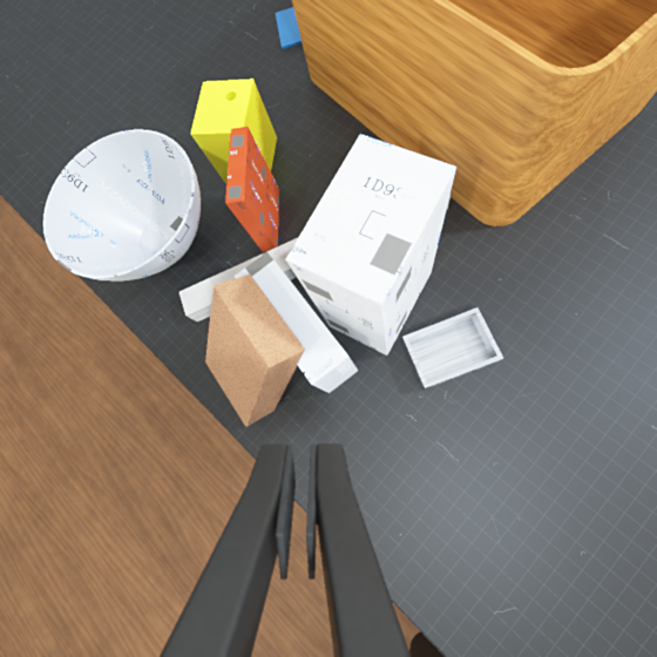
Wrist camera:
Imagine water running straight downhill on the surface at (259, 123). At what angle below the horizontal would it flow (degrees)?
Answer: 90°
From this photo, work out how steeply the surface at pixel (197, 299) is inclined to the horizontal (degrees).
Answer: 0°
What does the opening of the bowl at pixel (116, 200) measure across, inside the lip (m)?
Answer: 0.15 m
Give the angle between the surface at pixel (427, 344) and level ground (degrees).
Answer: 0°
